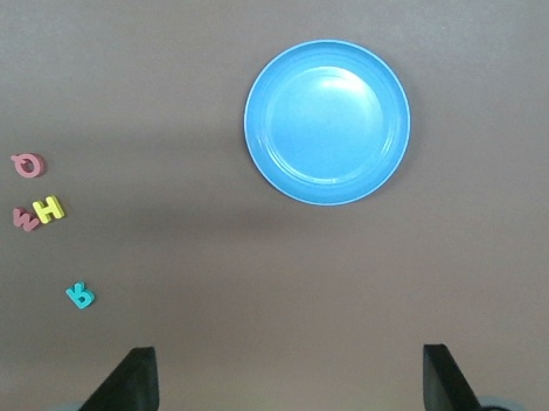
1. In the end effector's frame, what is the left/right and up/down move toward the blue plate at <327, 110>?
right by 2.2 centimetres, up by 10.8 centimetres
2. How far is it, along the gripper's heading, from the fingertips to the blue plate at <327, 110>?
40.6 centimetres
